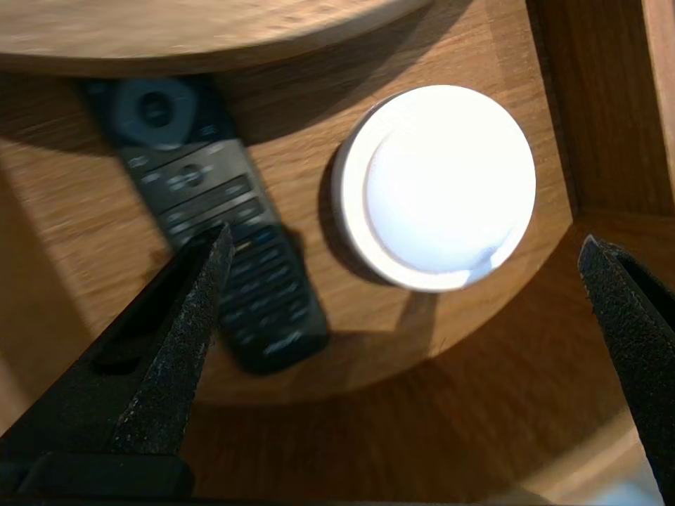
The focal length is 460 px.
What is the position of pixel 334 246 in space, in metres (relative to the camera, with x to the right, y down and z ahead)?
(-0.001, -0.004, 0.231)

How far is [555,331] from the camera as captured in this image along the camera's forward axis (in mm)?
202

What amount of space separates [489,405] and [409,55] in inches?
6.71

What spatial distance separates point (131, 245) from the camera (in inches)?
8.55

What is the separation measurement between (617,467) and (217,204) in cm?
18.4

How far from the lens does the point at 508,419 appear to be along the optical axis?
17.5 cm

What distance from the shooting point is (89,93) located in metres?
0.193

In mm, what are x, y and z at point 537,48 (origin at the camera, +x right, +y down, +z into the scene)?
(104, -106, 229)

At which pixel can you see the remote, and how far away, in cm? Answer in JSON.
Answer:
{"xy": [192, 179], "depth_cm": 20.4}

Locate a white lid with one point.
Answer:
(441,186)

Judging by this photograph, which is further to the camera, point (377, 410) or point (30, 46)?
point (377, 410)

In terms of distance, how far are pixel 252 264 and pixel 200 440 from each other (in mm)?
80

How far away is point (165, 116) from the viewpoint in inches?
7.74

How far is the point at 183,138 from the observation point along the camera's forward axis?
0.200 metres

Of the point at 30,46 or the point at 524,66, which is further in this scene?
the point at 524,66

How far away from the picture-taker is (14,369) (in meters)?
0.160

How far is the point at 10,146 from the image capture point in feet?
0.675

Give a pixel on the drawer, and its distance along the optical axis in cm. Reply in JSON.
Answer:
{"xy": [48, 232], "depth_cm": 21.1}

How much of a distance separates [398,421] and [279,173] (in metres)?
0.129
